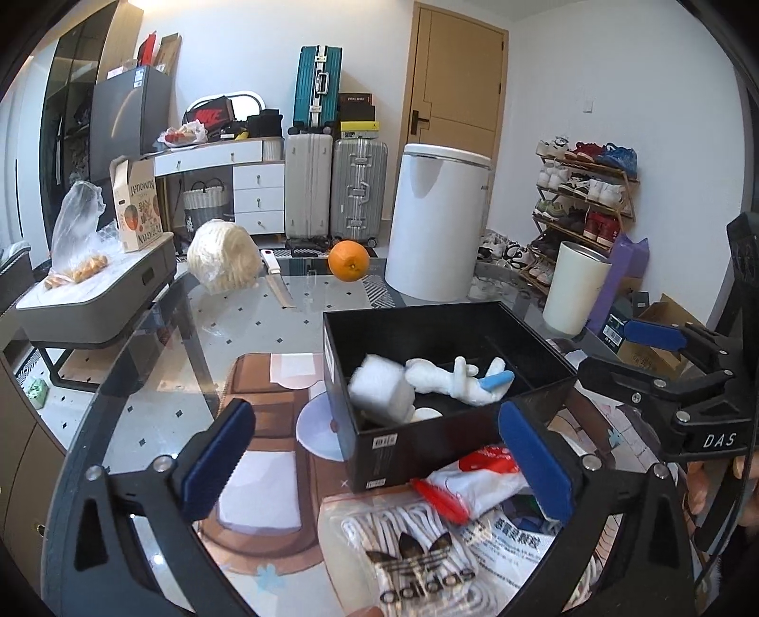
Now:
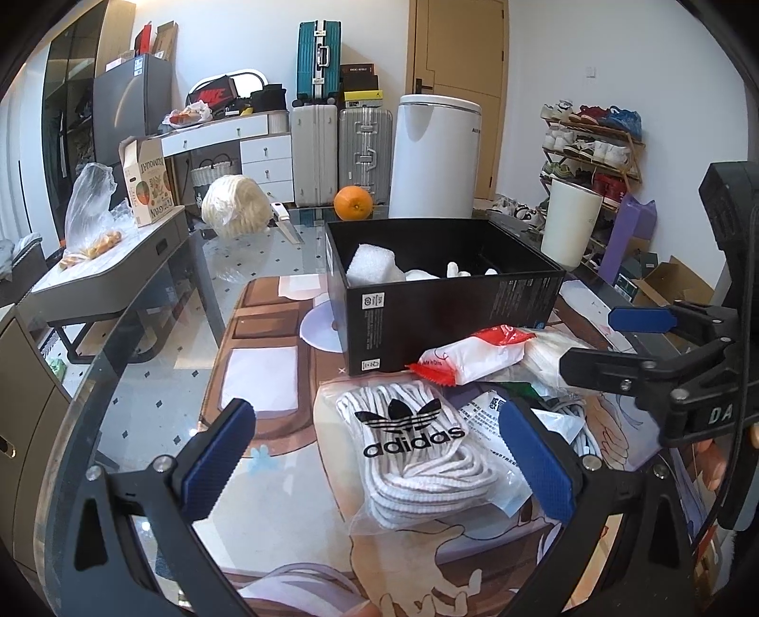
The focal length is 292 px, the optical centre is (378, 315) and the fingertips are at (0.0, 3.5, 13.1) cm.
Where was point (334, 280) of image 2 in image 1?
[334, 386]
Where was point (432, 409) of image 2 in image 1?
[443, 545]
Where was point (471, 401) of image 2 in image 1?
[478, 521]
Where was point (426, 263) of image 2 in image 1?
[430, 350]
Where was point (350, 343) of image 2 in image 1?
[356, 469]
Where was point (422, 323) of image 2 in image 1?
[431, 448]
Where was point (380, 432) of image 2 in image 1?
[393, 576]
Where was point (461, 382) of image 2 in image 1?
[472, 517]
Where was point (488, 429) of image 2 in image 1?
[493, 549]
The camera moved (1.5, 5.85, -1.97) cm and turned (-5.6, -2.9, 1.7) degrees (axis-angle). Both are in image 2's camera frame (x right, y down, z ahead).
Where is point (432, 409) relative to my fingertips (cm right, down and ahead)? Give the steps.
Match in image 1: (443, 545)
Lens distortion: too large to triangulate
Depth ~ 14.2 cm
Right of the camera ~ 2.8 cm
Down from the camera ~ 4.8 cm
Offset = (right, down, depth) - fingertips = (2.8, 4.8, 14.2) - (0.0, 3.5, 13.1) = (2.8, 1.3, 1.1) cm
Between the fingers? maybe
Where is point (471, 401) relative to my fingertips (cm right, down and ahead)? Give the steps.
Match in image 1: (478, 521)
Lens distortion: too large to triangulate
Depth ~ 16.7 cm
Right of the camera ~ 5.7 cm
Down from the camera ~ 5.3 cm
Offset = (right, down, depth) - fingertips = (5.7, 5.3, 16.7) - (0.0, 3.5, 13.1) = (5.7, 1.8, 3.6) cm
Between the fingers? no
